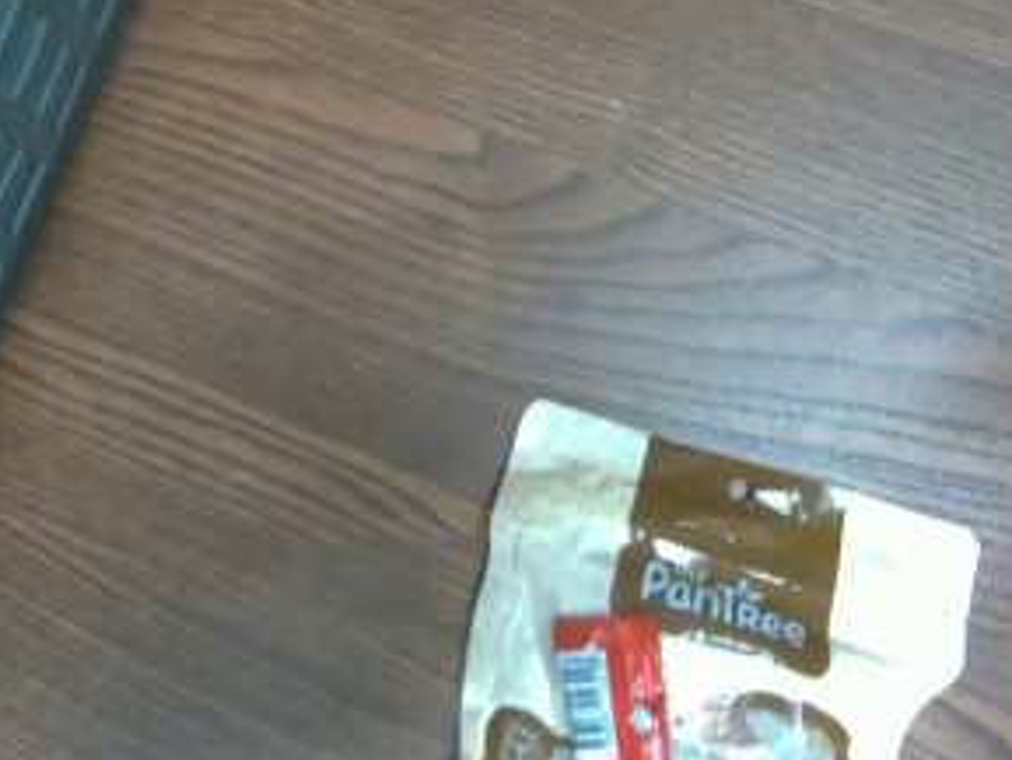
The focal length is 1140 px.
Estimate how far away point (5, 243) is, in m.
0.372
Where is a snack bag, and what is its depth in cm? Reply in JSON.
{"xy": [723, 604], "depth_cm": 36.2}
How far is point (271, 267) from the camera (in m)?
0.416
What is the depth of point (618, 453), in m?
0.393
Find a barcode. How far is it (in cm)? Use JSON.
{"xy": [583, 663], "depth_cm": 35.8}
